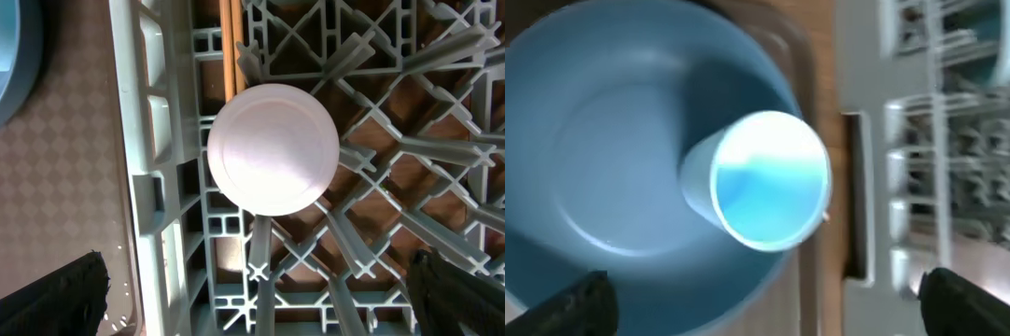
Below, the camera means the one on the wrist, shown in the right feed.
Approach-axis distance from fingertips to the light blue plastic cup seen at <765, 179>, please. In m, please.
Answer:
0.162 metres more.
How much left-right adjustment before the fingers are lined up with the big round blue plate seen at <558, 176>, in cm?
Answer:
From here, 12.6 centimetres to the left.
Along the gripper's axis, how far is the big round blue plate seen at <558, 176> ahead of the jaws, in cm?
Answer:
Roughly 13.7 centimetres.
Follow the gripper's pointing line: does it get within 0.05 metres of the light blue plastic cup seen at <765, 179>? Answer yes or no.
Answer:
no
